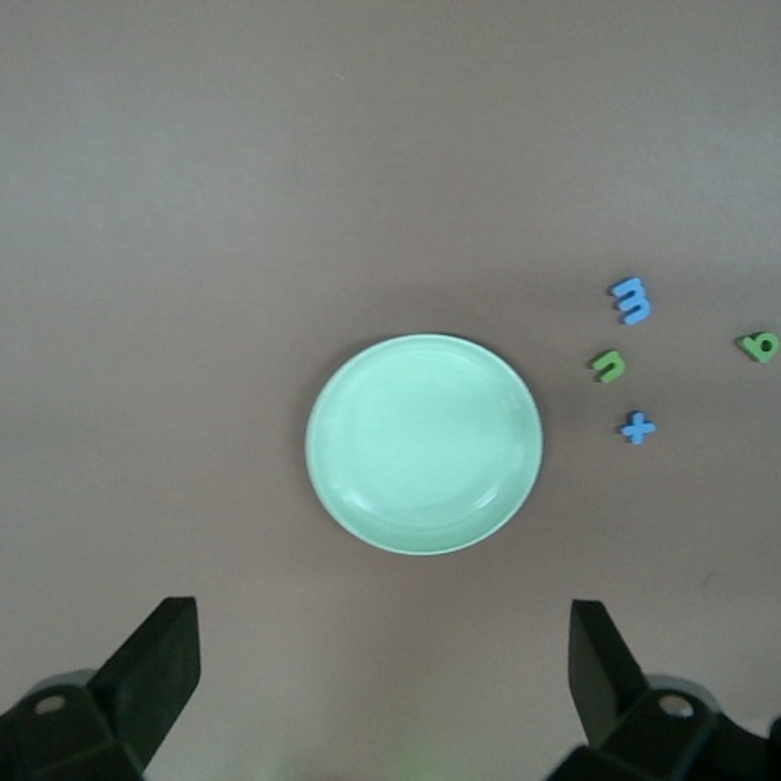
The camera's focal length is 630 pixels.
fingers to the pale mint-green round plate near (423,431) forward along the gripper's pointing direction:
40 cm.
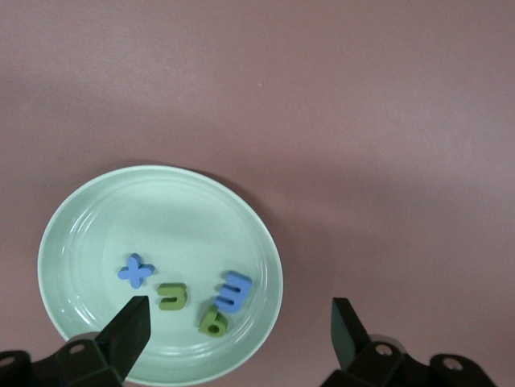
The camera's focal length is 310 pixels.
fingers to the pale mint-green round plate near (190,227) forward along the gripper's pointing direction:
11 cm.
